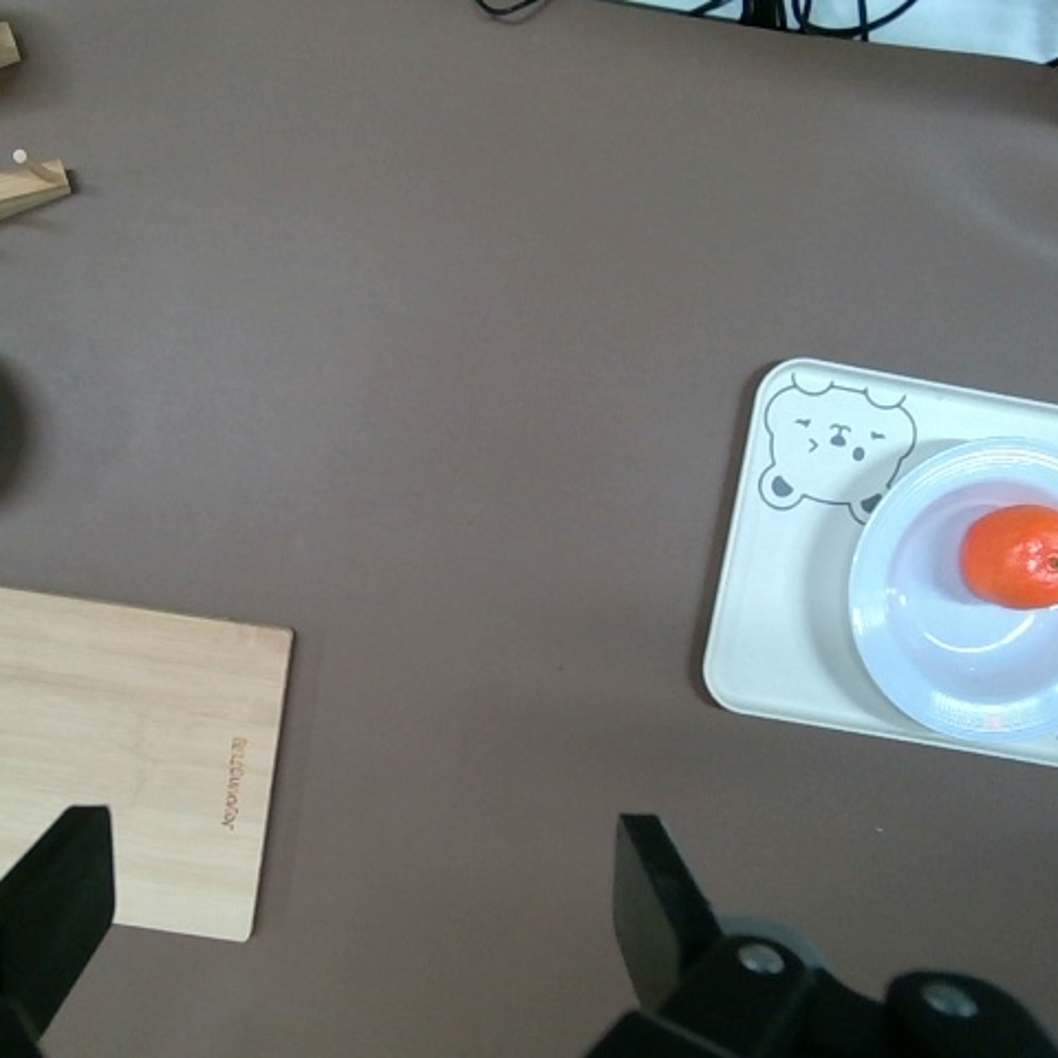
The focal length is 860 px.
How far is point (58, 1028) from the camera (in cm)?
64.9
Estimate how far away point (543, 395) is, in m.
0.63
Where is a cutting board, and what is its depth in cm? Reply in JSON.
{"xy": [62, 704], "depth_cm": 62.6}
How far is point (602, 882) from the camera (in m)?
0.65
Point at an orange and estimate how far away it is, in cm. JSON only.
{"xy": [1026, 556], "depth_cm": 57.6}
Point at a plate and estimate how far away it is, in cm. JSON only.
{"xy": [977, 671], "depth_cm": 63.5}
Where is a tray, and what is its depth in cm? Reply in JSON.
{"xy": [781, 655], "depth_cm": 63.6}
